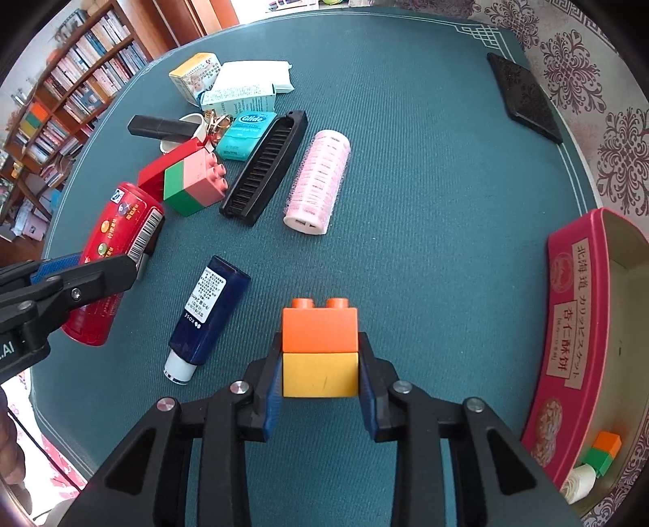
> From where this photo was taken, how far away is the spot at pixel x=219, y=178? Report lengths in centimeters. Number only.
16.4
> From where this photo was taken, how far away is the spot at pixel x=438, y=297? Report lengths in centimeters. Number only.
13.7
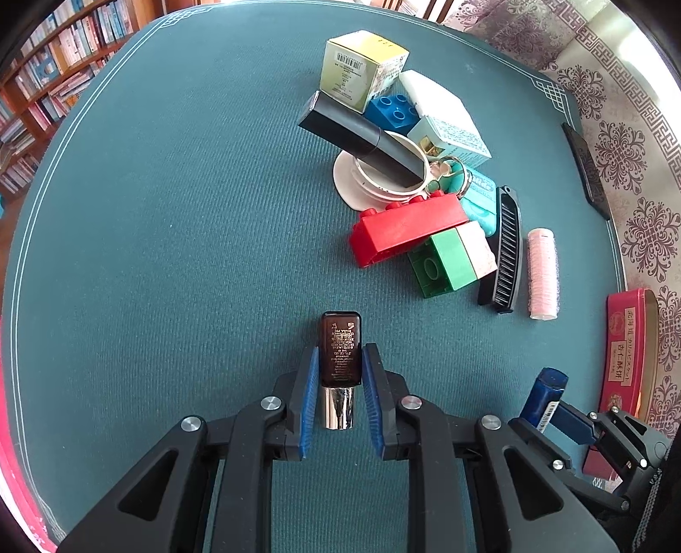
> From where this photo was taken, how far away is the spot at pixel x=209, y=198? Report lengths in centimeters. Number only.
14.3
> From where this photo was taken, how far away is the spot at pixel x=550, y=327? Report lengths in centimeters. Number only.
17.0
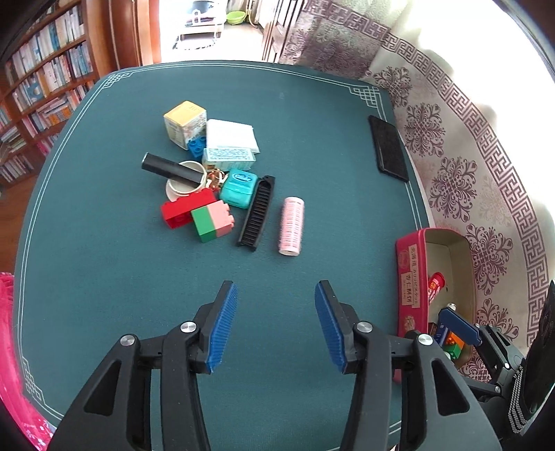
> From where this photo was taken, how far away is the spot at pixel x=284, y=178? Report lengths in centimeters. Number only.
29.6
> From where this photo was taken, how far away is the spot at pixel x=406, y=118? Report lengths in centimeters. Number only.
38.0
